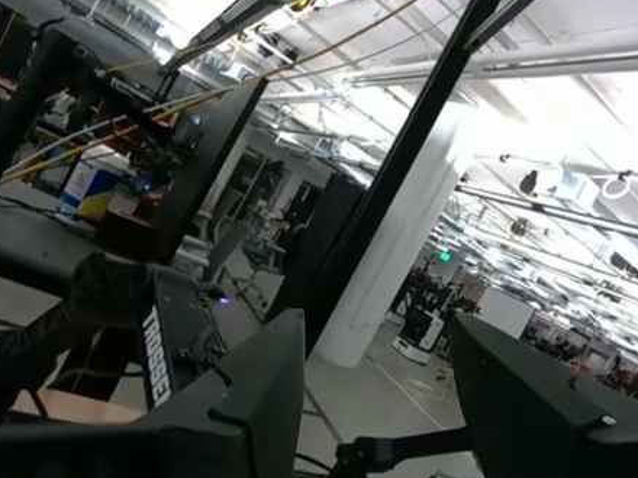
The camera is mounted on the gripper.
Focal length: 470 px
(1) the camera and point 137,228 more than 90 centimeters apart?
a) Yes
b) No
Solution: a
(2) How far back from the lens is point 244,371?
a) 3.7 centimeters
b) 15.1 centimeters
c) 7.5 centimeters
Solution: c
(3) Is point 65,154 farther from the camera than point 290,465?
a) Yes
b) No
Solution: a
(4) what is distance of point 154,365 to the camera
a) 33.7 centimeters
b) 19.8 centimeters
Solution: a
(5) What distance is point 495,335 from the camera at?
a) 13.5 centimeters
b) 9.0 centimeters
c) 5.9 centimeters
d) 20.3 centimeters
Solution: b
